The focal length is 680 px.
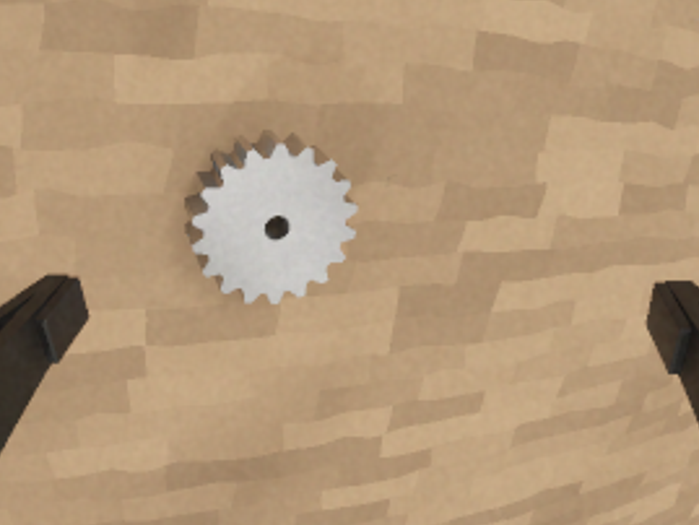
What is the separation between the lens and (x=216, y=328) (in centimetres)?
16.5

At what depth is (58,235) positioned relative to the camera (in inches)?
5.50

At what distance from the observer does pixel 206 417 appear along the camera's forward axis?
175mm

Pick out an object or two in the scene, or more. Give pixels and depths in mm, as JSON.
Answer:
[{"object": "gear", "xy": [261, 196], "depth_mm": 142}]

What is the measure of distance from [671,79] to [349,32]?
10.6 cm

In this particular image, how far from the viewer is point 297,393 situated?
183 millimetres

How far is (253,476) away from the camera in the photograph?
0.19 m

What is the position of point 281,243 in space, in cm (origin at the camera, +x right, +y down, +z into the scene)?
(-1.5, -0.4, 14.8)

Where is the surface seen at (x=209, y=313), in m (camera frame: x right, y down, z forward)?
(-0.034, 0.012, 0.162)

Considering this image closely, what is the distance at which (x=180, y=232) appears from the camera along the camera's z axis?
0.494 ft

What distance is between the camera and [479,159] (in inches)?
6.76

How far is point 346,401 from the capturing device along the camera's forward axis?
0.19 meters
